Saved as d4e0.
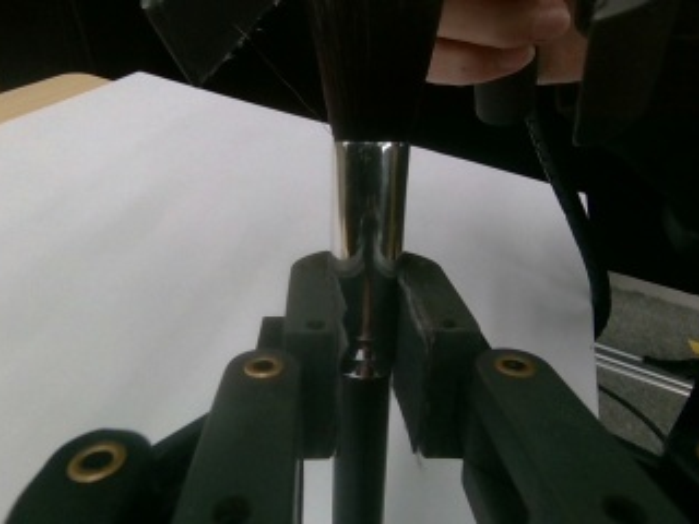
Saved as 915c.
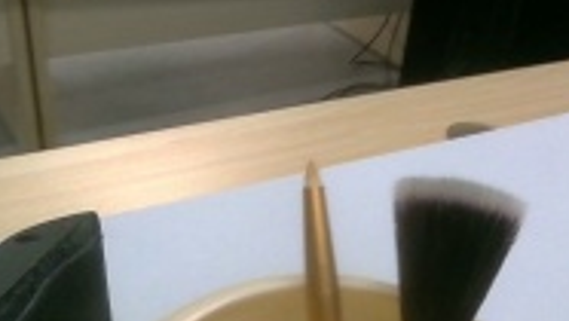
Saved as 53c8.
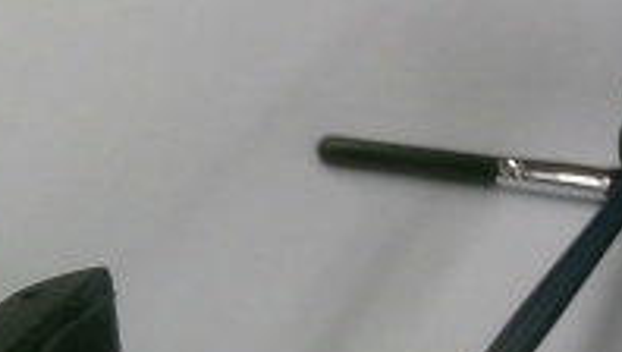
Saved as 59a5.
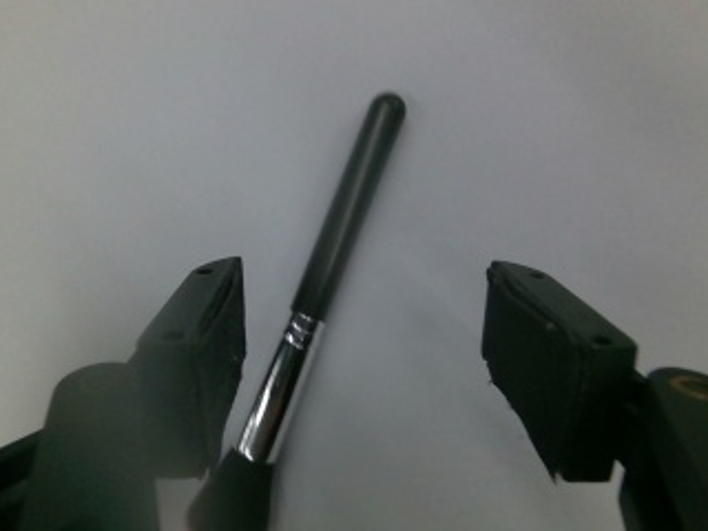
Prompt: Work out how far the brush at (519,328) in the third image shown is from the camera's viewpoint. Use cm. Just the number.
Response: 12.4

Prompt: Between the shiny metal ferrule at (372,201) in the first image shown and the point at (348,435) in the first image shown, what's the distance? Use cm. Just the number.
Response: 4.6

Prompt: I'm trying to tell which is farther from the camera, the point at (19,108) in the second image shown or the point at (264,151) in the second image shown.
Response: point at (19,108) in the second image shown

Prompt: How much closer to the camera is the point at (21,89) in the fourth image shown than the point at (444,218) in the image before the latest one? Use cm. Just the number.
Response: 10.5

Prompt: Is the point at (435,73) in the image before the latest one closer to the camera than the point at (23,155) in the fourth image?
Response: no

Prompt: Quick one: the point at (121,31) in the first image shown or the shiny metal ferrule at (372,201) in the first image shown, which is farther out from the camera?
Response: point at (121,31) in the first image shown

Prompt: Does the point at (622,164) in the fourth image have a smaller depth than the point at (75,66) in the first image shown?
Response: yes

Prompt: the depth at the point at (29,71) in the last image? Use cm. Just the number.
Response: 16.3

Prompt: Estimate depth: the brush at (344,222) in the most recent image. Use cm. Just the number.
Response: 14.8

